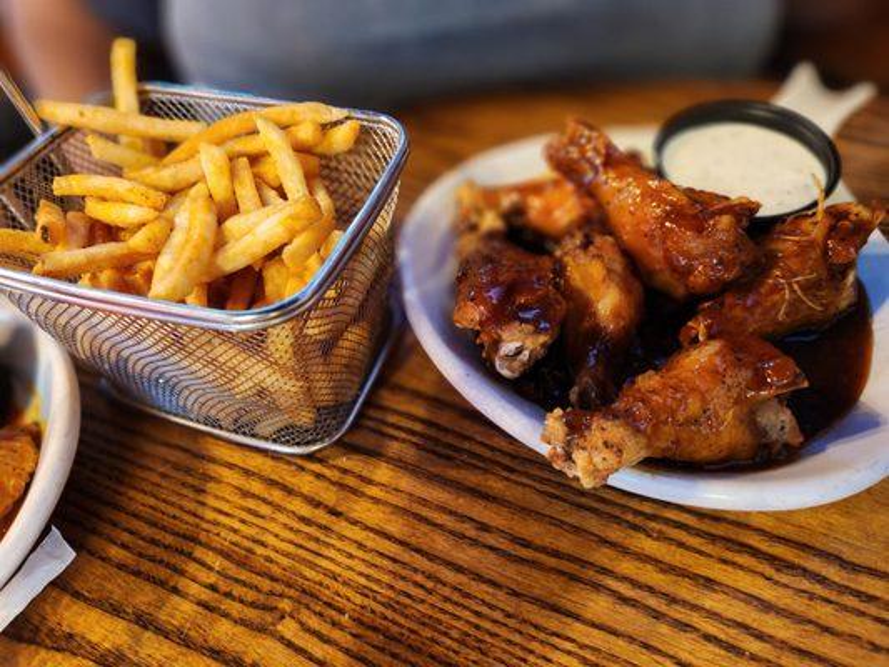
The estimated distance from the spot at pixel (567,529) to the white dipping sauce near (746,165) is 17 cm.
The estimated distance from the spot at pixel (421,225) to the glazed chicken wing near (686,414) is 16 cm.
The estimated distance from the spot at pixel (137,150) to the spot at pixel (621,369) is 19 cm.
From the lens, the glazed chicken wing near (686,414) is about 30 cm away.
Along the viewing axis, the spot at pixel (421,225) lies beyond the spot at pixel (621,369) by 8 cm.
